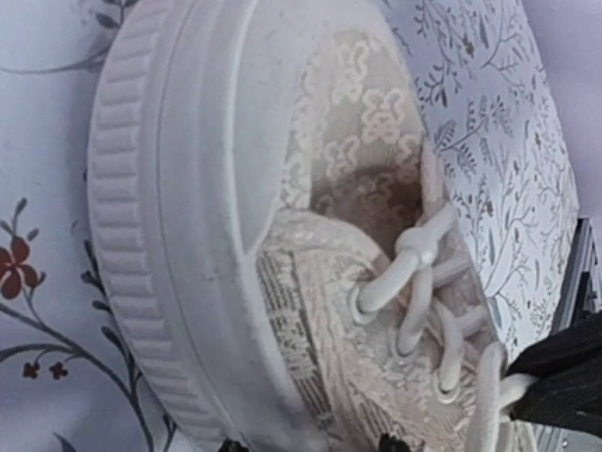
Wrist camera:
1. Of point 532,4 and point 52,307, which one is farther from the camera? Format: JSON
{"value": "point 532,4"}
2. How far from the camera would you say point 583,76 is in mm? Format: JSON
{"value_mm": 510}
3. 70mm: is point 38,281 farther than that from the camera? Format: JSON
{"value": true}
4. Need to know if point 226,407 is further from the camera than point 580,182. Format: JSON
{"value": false}
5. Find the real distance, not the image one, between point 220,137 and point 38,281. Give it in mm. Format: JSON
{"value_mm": 53}
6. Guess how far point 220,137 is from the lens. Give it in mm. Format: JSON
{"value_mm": 83}
